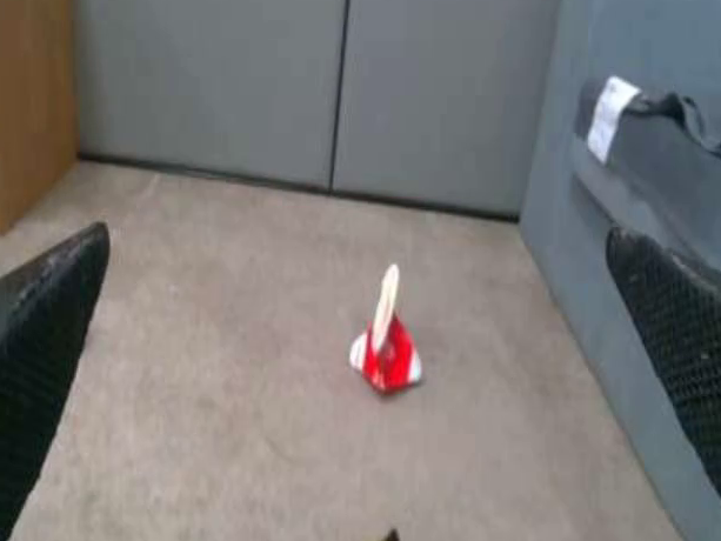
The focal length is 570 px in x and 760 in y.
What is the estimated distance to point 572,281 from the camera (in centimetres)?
92.1

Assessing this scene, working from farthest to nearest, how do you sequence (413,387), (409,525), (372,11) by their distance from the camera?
(372,11) → (413,387) → (409,525)

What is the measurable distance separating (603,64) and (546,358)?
0.370 m

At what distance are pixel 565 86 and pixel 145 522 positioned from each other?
823 millimetres

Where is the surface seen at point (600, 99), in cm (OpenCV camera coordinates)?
(33.5, -18.2, 82.8)

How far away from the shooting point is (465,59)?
3.714ft

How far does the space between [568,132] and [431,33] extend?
11.99 inches

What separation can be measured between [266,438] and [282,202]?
538 millimetres

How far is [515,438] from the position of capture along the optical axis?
0.737m

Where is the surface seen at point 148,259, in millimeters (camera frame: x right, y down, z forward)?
(-347, -14, 912)

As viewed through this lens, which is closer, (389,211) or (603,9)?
(603,9)

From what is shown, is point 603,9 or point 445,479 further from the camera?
point 603,9

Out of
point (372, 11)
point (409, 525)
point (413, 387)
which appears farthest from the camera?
point (372, 11)

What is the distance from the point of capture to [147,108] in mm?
1157

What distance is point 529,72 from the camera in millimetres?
1143

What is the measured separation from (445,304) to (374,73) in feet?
1.315

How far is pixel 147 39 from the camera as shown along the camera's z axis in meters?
1.102

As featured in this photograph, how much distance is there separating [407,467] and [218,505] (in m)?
0.214

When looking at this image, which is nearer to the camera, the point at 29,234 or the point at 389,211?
the point at 29,234

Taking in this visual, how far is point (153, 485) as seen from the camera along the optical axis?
1.917 ft

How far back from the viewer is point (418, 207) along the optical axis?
123.5 centimetres

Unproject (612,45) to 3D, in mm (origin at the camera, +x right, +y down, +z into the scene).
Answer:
(398, -271, 935)

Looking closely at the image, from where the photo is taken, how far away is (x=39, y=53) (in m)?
0.960
